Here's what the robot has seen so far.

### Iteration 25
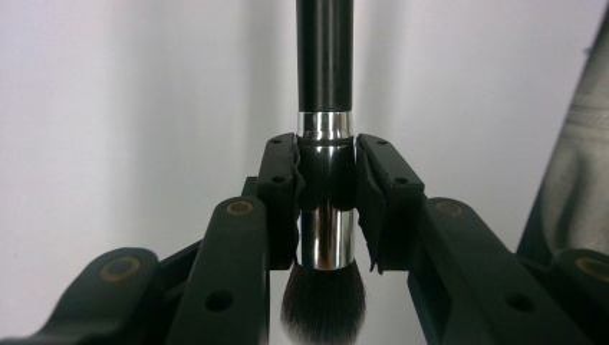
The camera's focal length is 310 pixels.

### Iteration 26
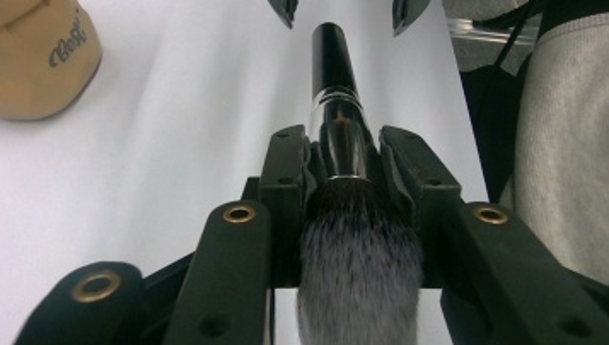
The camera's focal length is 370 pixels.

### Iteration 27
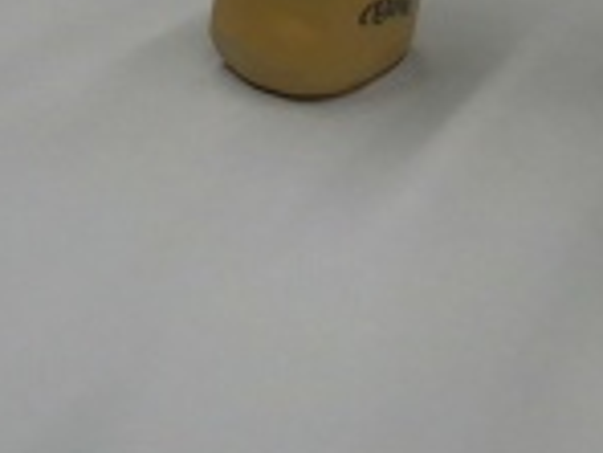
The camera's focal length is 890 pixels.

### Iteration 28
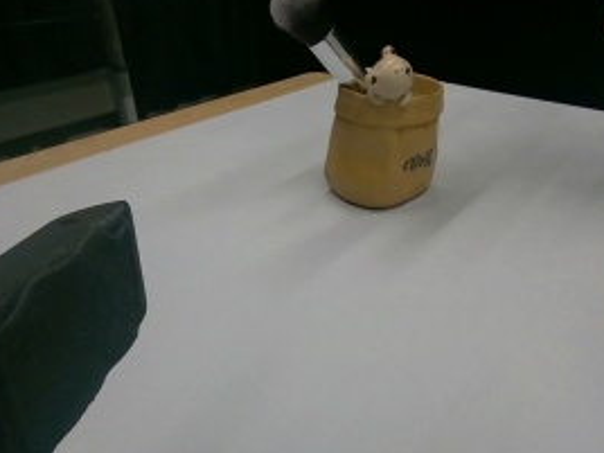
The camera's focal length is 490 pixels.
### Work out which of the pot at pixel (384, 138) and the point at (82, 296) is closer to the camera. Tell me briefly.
The point at (82, 296), I think.

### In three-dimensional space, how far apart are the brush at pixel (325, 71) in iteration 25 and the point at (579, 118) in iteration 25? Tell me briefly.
Around 21.2 cm, point to point.

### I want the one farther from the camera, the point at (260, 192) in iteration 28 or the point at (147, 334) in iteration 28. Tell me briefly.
The farther one is the point at (260, 192) in iteration 28.

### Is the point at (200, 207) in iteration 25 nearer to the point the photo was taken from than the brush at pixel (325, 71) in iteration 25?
no

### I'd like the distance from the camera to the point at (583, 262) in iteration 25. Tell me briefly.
Roughly 6.0 cm.

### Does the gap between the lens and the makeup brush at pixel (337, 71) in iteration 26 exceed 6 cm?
yes

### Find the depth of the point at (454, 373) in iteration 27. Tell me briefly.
Looks like 23.0 cm.

